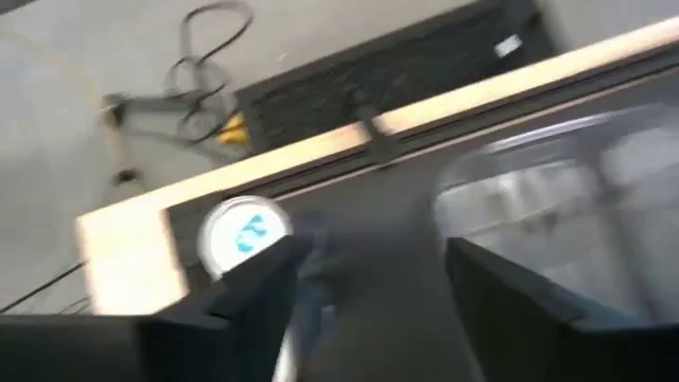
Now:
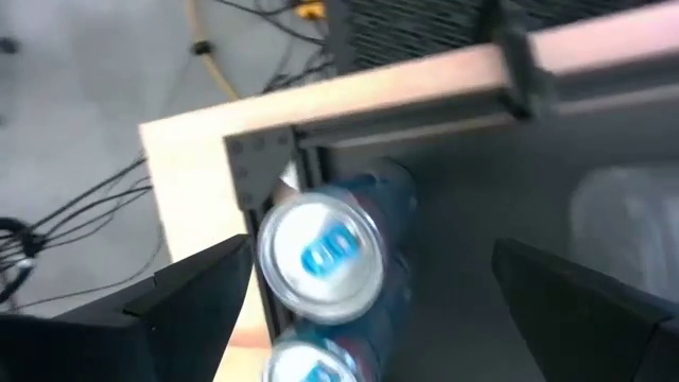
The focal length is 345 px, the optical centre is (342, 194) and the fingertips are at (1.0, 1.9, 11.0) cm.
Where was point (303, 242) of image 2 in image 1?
[237, 232]
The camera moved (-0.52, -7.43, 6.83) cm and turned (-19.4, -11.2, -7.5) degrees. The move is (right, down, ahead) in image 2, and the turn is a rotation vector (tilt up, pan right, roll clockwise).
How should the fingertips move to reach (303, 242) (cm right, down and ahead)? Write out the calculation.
In image 1: (237, 232)
Lens distortion: small
Corrected for the turn = (237, 232) rotated by (19.4, 11.2, 7.5) degrees = (310, 105)
Parallax in y = 105 - 242 = -137 px
Pixels from centre = 105 - 194 = -89 px
Depth = (focal length · move down - pixels from centre · move ahead) / parallax = (345 · (-7.43) - (-89) · 6.83) / (-137) = (-2563.35 - (-607.87)) / (-137) = -1955.48 / (-137) = 14.3 cm
Right of the camera = (x - centre x) · depth / focal length = (303 - 342) · 14.3 / 345 = -1.6 cm
Down from the camera = (y - centre y) · depth / focal length = (242 - 194) · 14.3 / 345 = 2.0 cm
Offset = (right, down, depth) - fingertips = (-1.6, 2.0, 14.3) - (1.0, 1.9, 11.0) = (-2.6, 0.1, 3.3) cm
If I closed now, would that point be between the fingertips? no
